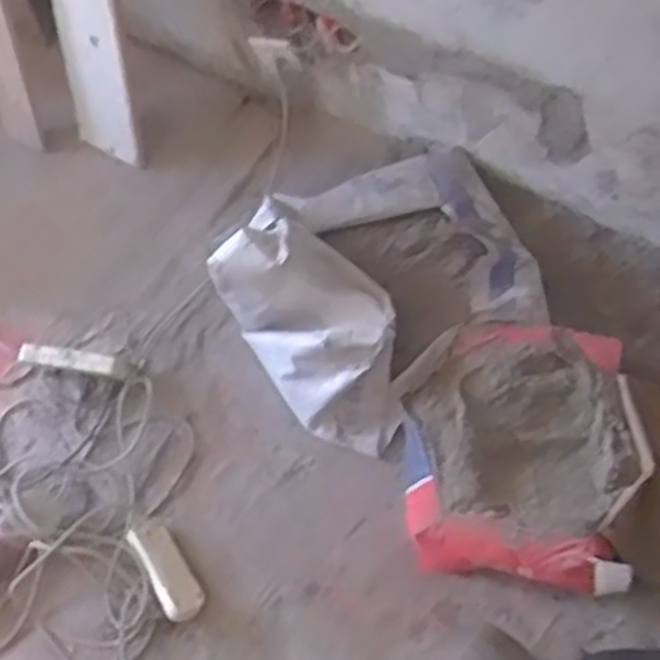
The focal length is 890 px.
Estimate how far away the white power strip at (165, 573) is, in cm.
139.6
